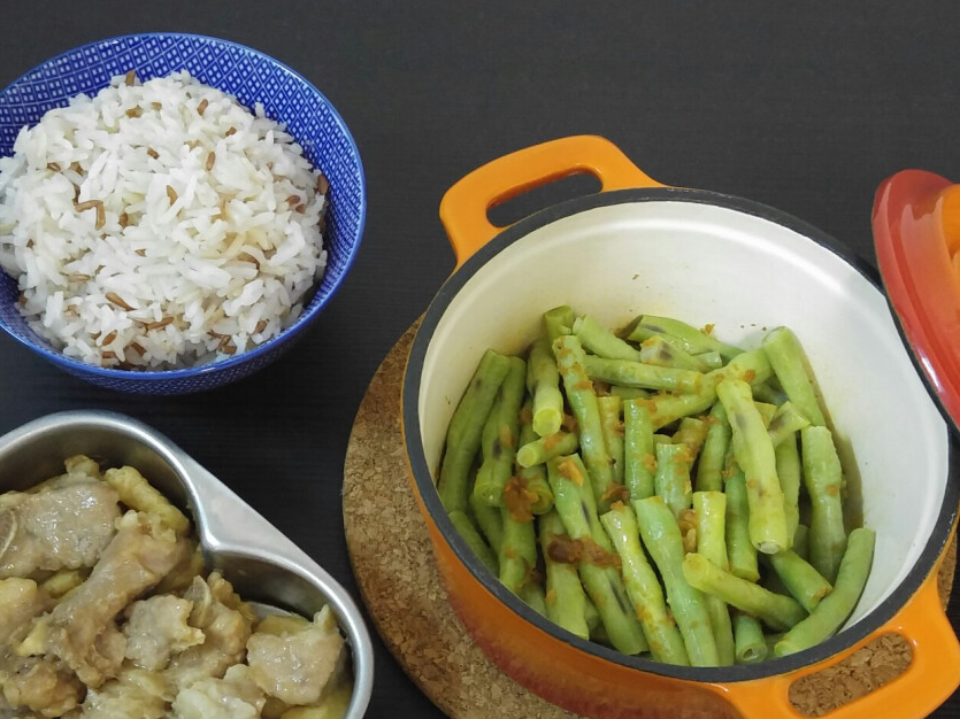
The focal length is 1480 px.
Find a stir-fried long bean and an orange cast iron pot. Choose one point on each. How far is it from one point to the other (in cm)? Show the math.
Stir-fried long bean: at (658, 491), depth ≈ 42.4 cm
Orange cast iron pot: at (742, 301), depth ≈ 44.1 cm
Difference across the image ≈ 6.3 cm
Depth difference = 44.1 - 42.4 = 1.7 cm
Total distance = √(difference across the image² + depth difference²) = √(6.3² + 1.7²) = 6.5 cm
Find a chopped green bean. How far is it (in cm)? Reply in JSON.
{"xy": [594, 554], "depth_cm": 40.8}
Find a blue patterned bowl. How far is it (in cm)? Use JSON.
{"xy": [152, 63], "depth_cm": 45.7}
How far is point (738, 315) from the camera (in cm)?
44.7
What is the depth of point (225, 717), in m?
0.381
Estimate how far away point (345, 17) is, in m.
0.536
